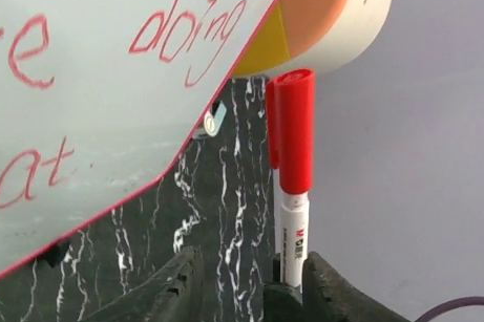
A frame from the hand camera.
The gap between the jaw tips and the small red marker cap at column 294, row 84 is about 2 in.
